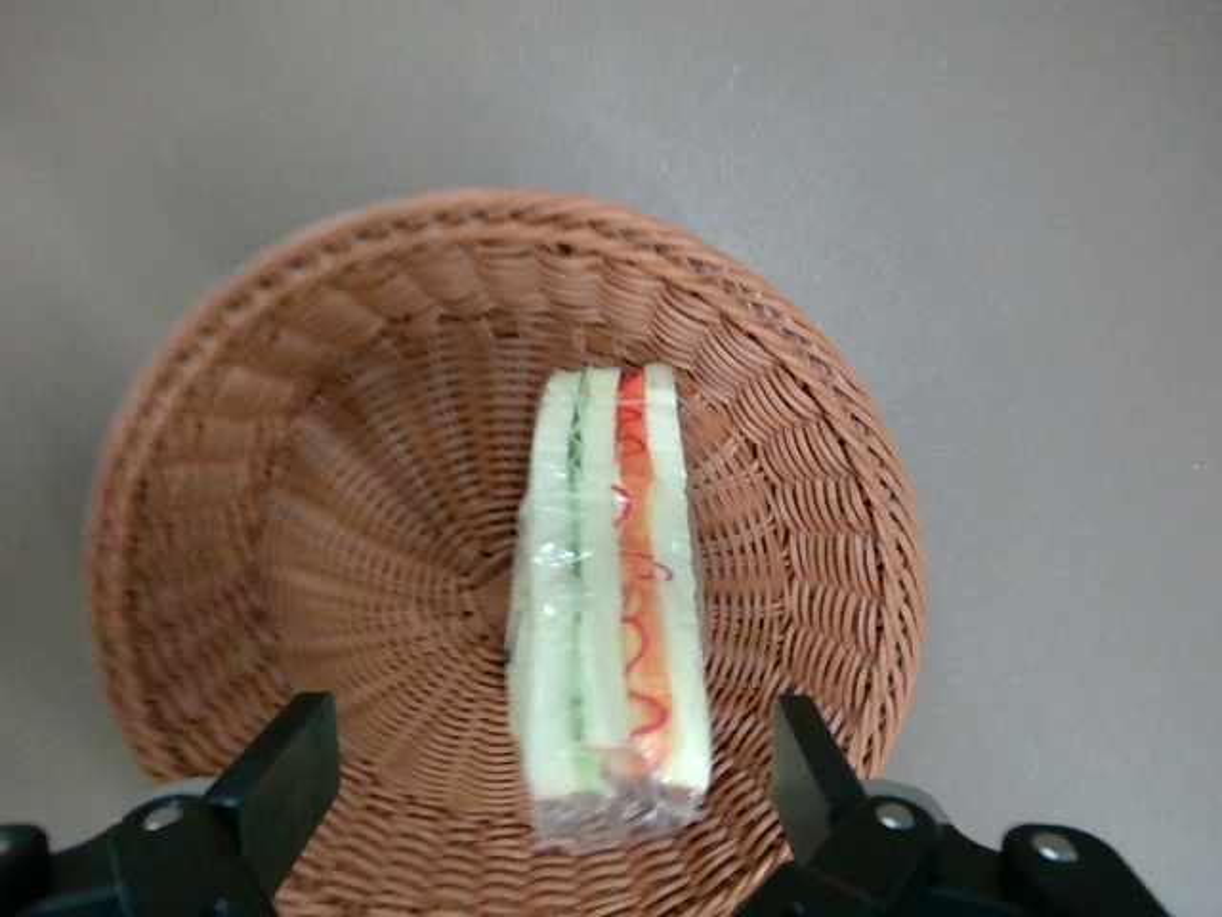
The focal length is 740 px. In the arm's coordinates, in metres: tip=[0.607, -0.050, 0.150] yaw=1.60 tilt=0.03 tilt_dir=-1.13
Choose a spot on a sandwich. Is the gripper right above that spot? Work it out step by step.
Sandwich: pixel (611, 602)
Spot straight below the gripper: (575, 631)
Error right in the image ~ 0.010 m
Error up in the image ~ 0.005 m
Image right, in the arm's axes = (cos(yaw), sin(yaw)) = (cos(1.60), sin(1.60)) = (-0.029, 1.000)
Image up, in the arm's axes = (-sin(yaw), cos(yaw)) = (-1.000, -0.029)
Move = error right * image right + error up * image up = 0.010 * (-0.029, 1.000) + 0.005 * (-1.000, -0.029) = (-0.005, 0.010) m
New position = tip + move = (0.607, -0.050) + (-0.005, 0.010) = (0.602, -0.040) m
Distance to move = sqrt((-0.005)**2 + 0.010**2) = 0.011 m
Lined up (within 0.02 m)? 0.011 < 0.02, so yes
